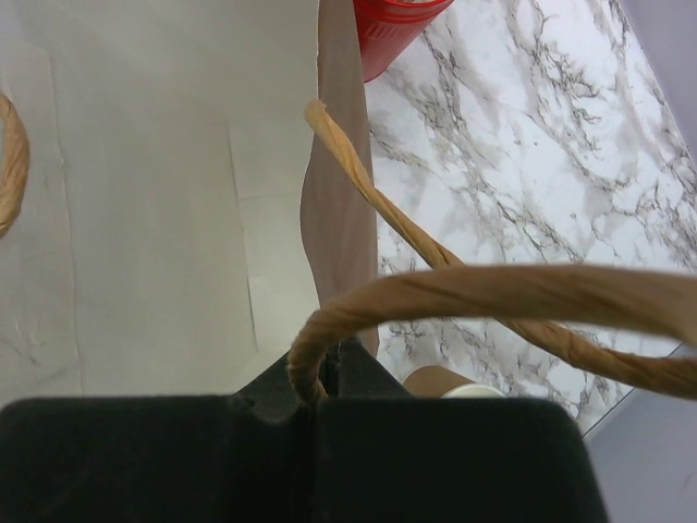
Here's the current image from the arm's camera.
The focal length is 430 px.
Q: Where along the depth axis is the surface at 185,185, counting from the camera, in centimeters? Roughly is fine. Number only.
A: 36
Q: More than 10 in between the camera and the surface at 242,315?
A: Yes.
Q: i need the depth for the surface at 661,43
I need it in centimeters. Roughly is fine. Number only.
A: 44
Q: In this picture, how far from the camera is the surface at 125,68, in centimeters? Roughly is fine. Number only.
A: 35
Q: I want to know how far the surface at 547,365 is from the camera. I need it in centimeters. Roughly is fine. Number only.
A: 47
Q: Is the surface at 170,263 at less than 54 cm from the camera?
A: Yes.
